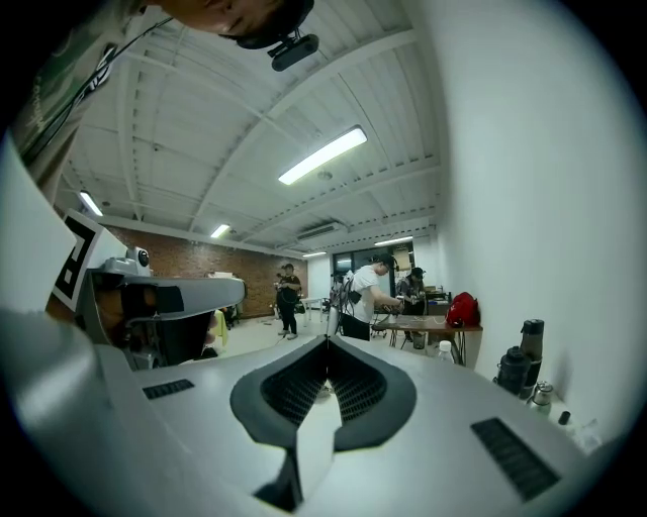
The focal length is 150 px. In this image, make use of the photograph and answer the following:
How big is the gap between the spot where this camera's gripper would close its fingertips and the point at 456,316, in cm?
165.7

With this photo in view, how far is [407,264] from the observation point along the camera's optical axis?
4771 millimetres

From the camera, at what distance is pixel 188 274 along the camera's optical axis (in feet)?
11.76

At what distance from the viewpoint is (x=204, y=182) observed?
2.16m

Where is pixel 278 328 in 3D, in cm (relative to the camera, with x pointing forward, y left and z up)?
(397.5, 134.3, -184.0)

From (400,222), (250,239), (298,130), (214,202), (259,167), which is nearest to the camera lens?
(298,130)

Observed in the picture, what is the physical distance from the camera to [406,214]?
12.079 ft

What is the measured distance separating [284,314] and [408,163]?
12.604ft

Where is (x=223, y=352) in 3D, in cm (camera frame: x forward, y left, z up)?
(215.2, 179.6, -157.8)

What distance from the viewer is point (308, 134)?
1570mm

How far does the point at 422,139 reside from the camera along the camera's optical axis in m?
1.51

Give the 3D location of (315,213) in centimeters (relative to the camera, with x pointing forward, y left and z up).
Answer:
(374.6, 27.2, 124.3)

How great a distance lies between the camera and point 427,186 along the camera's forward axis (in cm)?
251.4

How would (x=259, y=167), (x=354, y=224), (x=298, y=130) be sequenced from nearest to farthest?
1. (x=298, y=130)
2. (x=259, y=167)
3. (x=354, y=224)

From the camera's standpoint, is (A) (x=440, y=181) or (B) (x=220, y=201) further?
(B) (x=220, y=201)

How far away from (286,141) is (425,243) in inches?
188.43

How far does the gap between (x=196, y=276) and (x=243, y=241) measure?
1964 mm

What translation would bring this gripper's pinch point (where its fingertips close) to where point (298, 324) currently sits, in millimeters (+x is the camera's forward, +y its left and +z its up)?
(4404, 859, -1866)

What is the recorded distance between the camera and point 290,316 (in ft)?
11.23

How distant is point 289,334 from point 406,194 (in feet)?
13.71

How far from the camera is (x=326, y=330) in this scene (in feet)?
12.97

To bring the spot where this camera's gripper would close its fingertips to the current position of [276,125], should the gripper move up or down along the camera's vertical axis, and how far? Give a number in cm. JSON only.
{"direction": "up", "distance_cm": 144.0}

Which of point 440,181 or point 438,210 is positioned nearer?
point 440,181

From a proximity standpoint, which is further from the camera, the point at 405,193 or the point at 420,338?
the point at 405,193

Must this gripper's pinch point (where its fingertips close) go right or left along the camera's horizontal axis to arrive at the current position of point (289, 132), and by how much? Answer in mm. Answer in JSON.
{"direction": "left", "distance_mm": 419}

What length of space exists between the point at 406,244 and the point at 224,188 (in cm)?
528.2

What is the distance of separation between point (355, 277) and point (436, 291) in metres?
3.62
